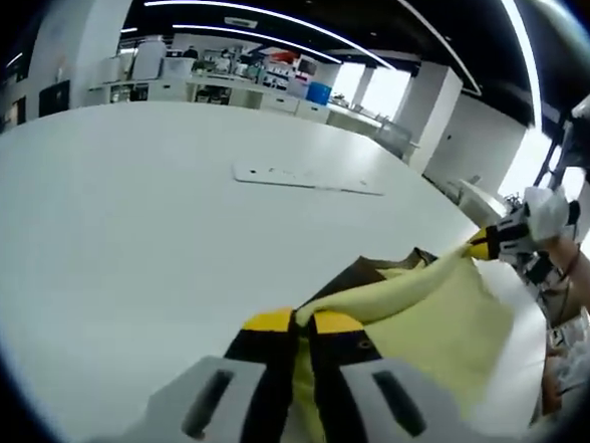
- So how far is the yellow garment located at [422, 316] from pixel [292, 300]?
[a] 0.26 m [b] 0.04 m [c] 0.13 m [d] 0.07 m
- c
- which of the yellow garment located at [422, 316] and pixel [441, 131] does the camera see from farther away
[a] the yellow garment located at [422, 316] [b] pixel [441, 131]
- b
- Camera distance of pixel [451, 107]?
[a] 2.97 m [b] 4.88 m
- a
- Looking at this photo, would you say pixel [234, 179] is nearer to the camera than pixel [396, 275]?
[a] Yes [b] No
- b
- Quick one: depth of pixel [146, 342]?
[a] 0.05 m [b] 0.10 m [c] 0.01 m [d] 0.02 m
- b
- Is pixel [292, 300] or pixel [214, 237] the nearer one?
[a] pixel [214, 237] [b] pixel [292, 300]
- b
